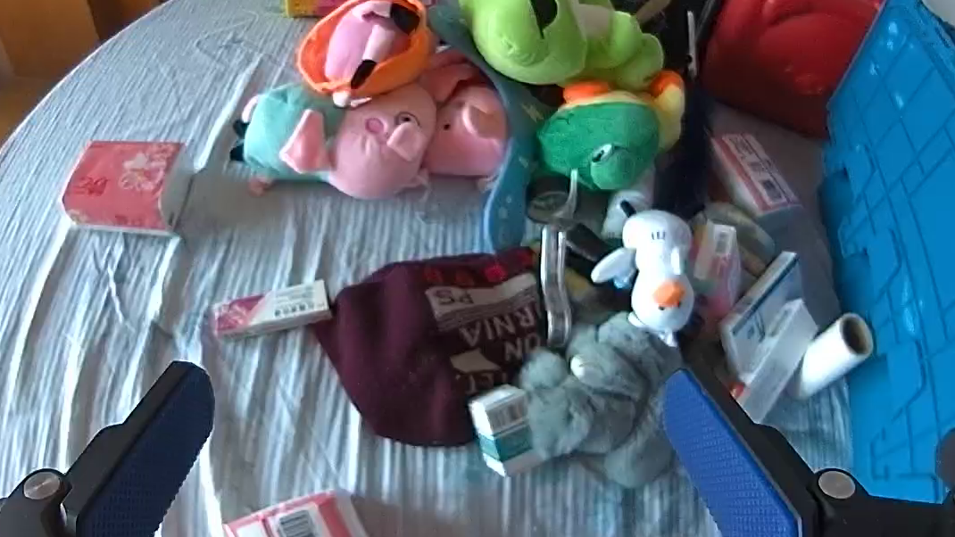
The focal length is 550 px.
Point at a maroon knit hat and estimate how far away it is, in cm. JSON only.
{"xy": [418, 339], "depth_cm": 40.4}
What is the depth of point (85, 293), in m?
0.442
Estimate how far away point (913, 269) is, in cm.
34.4
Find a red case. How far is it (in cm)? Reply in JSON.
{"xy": [795, 17], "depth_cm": 54.9}
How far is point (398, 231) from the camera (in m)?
0.525
